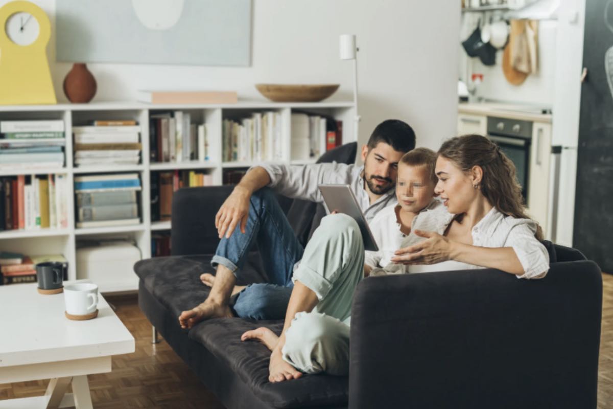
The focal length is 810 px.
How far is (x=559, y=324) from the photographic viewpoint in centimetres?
202

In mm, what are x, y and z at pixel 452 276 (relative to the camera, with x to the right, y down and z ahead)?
(346, 171, 1901)

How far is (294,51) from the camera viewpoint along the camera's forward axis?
436 centimetres

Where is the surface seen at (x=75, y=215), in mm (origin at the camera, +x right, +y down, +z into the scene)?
(-1094, 52, 3818)

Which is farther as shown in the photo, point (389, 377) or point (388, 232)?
point (388, 232)

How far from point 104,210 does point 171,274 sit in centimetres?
101

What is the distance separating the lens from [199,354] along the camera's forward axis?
8.02 feet

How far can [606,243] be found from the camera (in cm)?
466

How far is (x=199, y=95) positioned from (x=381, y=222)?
1.68m

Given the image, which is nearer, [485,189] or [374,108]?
[485,189]

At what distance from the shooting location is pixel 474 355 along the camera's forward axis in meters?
1.95

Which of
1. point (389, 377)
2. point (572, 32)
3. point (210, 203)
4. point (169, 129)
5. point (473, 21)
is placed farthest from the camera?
point (473, 21)

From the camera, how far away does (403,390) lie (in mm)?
1880

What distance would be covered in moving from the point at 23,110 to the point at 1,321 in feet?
5.24

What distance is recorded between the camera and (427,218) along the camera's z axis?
2293 millimetres

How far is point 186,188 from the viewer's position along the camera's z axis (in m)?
3.23

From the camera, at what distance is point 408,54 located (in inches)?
184

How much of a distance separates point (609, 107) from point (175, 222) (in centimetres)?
268

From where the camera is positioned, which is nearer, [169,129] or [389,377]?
[389,377]

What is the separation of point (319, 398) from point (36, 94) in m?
2.41

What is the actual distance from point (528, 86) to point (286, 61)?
2.77 m

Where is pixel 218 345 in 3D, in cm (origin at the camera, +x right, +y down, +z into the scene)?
(-25, 39, 225)

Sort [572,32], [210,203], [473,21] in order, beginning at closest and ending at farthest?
[210,203], [572,32], [473,21]
